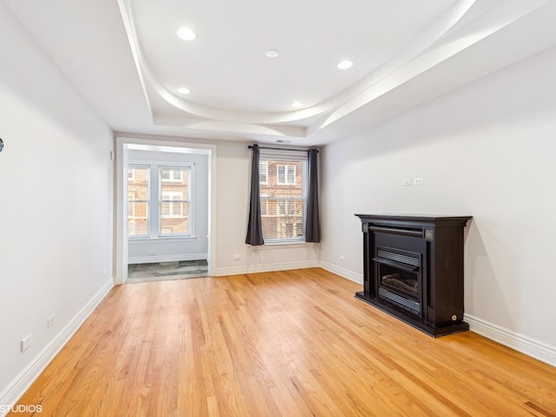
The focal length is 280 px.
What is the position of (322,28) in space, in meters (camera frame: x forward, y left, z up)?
(2.39, -0.38, 1.54)

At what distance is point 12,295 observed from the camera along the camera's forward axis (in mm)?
1742

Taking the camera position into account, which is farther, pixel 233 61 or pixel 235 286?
pixel 235 286

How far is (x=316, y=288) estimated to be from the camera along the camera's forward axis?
4195 mm

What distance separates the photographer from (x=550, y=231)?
2227 mm

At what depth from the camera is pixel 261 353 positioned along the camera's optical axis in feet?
7.70

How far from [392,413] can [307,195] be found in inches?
164

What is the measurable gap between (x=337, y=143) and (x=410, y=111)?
1.67 m

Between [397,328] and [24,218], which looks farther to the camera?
[397,328]

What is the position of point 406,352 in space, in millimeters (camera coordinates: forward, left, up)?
(2366, -1084, -1218)

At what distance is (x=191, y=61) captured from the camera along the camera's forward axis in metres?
2.87

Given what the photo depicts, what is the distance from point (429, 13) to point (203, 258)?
19.9 ft

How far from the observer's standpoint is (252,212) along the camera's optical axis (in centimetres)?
506

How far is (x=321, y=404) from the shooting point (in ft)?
5.68

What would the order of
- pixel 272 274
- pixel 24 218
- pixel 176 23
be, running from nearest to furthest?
1. pixel 24 218
2. pixel 176 23
3. pixel 272 274

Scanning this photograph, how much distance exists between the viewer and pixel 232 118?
14.5 feet

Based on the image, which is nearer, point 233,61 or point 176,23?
point 176,23

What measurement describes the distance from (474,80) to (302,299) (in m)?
3.09

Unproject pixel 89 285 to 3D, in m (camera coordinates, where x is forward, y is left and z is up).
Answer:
(3.21, 2.20, -0.90)

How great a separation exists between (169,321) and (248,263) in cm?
231

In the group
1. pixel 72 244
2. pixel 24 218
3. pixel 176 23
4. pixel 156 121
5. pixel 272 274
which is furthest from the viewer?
pixel 272 274

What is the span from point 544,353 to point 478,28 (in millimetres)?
2561

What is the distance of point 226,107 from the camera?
425cm
